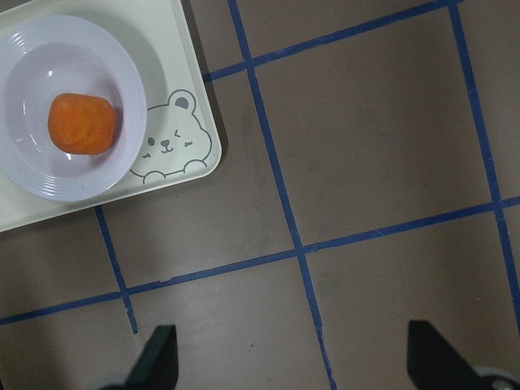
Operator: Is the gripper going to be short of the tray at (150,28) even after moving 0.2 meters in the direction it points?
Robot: yes
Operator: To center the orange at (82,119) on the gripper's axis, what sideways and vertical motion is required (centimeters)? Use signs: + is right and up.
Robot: (-21.4, 11.8)
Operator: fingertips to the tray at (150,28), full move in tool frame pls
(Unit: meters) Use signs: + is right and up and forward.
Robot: (-0.148, 0.232, 0.320)
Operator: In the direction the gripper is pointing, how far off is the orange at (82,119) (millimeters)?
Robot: 273
